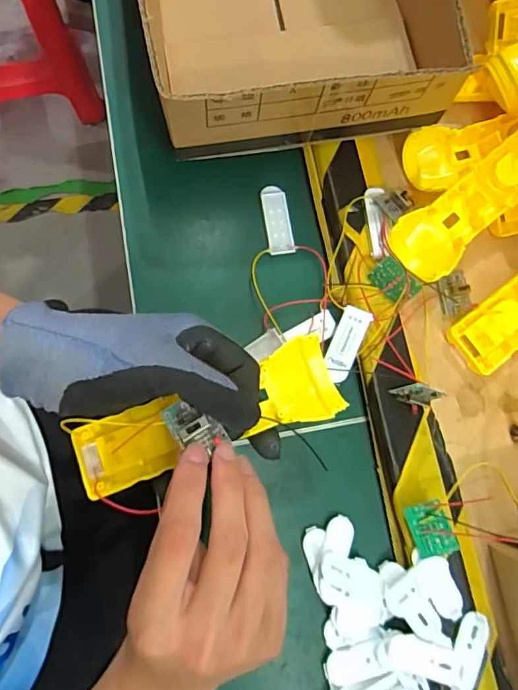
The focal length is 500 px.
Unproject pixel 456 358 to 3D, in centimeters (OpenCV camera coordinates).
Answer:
(15.2, 0.8, 39.6)

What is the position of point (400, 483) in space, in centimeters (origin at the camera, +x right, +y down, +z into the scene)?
(10.0, 9.5, 37.7)

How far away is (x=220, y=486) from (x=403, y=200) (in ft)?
0.866

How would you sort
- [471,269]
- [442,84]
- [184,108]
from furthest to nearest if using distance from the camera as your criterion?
[471,269]
[442,84]
[184,108]

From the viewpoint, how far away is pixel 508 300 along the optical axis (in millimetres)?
400

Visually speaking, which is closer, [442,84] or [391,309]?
[442,84]

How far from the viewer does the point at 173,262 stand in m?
0.382

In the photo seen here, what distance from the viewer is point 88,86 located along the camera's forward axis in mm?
1090

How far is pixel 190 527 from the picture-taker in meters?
0.243

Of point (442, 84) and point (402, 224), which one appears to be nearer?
point (442, 84)

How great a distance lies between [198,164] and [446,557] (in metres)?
0.342

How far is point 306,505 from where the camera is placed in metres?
0.380

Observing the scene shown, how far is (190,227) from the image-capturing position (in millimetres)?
388

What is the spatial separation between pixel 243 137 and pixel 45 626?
0.416m

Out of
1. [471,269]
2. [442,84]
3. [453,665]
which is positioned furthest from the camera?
[471,269]

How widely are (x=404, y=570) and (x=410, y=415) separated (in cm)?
10.4

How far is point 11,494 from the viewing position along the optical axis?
0.387 meters

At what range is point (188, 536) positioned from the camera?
0.242 meters

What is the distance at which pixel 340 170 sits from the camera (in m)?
0.398

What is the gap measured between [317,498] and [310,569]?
0.045m

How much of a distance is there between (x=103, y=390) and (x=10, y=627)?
0.774 feet

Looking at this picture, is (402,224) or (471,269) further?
(471,269)

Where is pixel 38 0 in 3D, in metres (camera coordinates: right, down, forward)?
(-0.400, -0.626, 0.813)
